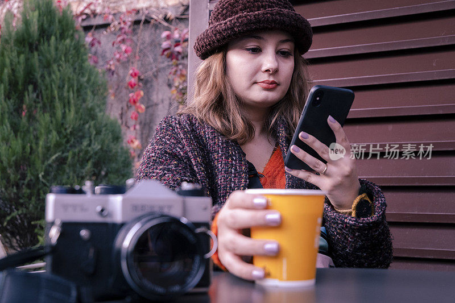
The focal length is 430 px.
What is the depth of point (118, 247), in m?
0.547
